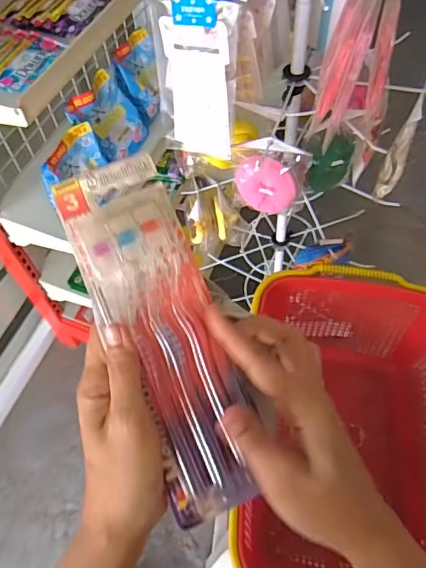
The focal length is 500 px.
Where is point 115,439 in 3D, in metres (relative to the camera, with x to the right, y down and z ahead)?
(-0.057, 0.088, 0.299)

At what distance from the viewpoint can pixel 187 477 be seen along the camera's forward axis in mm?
321

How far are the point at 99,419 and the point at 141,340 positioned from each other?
5.2 centimetres

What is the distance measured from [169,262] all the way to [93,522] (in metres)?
0.158

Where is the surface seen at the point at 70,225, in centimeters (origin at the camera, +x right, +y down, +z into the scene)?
(-9.6, -4.0, 32.4)

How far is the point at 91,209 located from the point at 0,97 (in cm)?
44.3

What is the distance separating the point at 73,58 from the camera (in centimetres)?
70.6

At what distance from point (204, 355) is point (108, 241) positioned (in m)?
0.095

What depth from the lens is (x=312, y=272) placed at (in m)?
0.746

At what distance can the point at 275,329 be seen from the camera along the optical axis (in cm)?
34.3

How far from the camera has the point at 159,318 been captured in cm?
32.4

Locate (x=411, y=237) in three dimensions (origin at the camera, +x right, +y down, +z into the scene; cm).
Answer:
(65.6, -16.1, 167.8)

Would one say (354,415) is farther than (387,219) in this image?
No

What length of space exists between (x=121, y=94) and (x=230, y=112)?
515mm

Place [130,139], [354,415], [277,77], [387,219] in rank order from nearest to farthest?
[277,77]
[354,415]
[130,139]
[387,219]

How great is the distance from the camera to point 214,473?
0.323m

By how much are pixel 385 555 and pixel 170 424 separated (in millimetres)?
138

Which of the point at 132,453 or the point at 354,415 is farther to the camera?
the point at 354,415

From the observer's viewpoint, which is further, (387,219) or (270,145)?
(387,219)

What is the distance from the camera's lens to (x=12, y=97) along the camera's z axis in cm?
64.4

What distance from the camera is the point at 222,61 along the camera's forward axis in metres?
0.523

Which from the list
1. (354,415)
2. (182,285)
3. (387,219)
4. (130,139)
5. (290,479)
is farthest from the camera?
(387,219)

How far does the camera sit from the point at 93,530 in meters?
0.306
